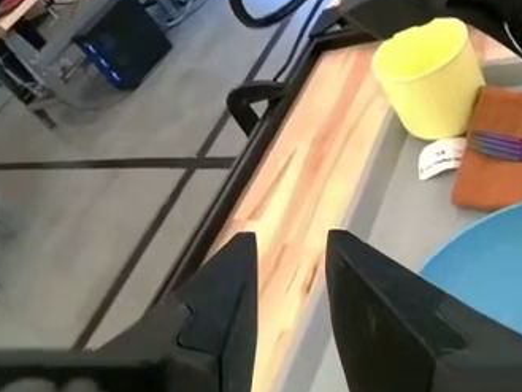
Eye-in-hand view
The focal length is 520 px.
From the hand's current position, the yellow cup seen at (433, 76) is to the right.
The axial distance from the jaws to the yellow cup seen at (433, 76) is 341 millimeters.
